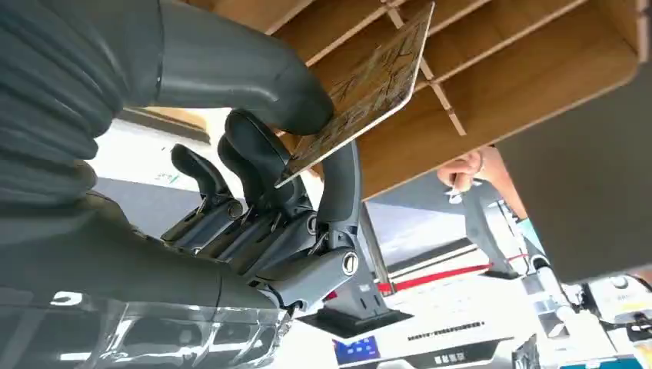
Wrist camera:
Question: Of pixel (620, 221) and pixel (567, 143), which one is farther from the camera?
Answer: pixel (567, 143)

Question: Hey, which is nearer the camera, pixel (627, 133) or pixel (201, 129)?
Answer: pixel (627, 133)

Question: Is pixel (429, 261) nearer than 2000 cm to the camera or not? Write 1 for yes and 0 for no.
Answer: 1

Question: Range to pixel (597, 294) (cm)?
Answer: 168.0

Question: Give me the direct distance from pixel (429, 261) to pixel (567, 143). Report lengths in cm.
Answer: 782.9

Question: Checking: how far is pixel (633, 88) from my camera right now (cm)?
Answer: 24.8

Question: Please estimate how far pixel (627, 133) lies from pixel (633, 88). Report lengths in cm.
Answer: 3.7

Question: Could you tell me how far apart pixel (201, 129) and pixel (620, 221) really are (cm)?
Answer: 36.5

